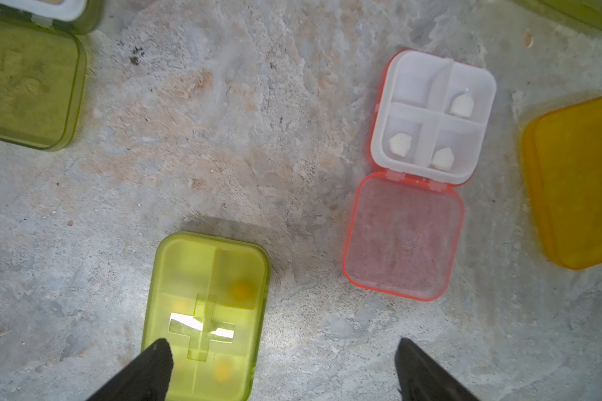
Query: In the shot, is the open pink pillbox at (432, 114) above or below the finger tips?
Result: above
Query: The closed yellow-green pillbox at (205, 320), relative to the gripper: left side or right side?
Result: left
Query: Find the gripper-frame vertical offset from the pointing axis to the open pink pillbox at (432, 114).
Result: 0.076 m up
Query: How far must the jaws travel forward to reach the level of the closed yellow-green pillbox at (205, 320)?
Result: approx. 0.036 m
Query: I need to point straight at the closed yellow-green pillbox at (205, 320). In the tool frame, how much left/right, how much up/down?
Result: 0.045 m left and 0.026 m down
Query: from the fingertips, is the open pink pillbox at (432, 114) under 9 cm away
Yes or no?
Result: no
